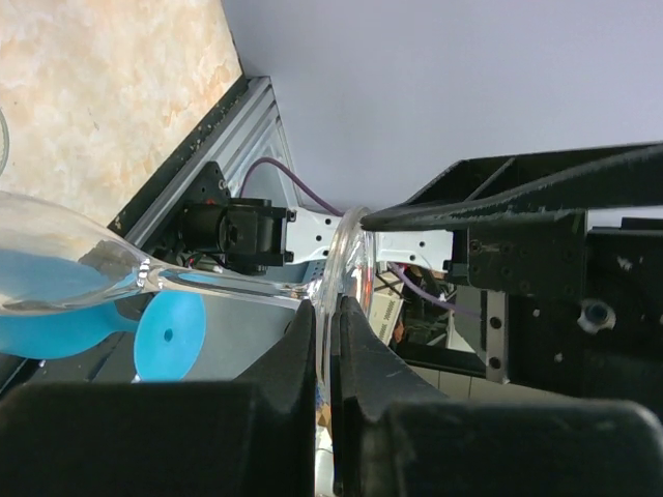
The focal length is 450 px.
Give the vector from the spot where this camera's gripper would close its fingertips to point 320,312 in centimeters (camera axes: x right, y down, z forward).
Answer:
(-0.3, -0.1, -2.0)

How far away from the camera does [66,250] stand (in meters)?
0.18

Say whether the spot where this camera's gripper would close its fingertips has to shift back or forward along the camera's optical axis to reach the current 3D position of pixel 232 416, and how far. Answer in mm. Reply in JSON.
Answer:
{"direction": "back", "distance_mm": 116}

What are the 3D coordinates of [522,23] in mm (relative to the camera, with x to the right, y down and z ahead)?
(247, -291, 573)

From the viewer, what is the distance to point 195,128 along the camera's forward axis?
0.59 meters

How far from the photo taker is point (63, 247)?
6.95 inches

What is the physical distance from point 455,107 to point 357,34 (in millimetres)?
182

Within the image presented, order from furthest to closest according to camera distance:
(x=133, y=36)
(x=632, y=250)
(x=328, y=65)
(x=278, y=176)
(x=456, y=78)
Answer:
(x=278, y=176), (x=328, y=65), (x=456, y=78), (x=133, y=36), (x=632, y=250)

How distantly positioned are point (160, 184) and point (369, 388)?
51.3cm

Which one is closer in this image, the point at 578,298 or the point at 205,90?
the point at 578,298

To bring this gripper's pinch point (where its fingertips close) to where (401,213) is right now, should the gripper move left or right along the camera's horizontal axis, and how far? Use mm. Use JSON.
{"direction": "right", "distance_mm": 23}

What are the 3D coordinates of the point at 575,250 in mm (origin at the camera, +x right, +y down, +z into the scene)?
(99, 1, 180)

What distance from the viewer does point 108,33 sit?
17.06 inches

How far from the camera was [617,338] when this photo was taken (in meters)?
0.18

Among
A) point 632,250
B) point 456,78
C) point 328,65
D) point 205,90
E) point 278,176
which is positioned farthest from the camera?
point 278,176

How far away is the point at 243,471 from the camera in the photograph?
33mm

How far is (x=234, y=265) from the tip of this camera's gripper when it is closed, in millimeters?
386

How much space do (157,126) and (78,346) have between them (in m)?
0.28

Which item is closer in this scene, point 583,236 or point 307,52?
point 583,236

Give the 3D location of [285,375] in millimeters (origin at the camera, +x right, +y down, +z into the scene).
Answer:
(-9, 23, 83)

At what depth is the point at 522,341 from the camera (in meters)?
0.21

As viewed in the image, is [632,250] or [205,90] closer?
[632,250]

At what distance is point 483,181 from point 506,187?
0.046 ft

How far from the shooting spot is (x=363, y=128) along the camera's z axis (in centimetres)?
76.4

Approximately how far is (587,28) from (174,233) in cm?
57.4

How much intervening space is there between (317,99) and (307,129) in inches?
2.65

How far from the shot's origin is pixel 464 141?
72.1cm
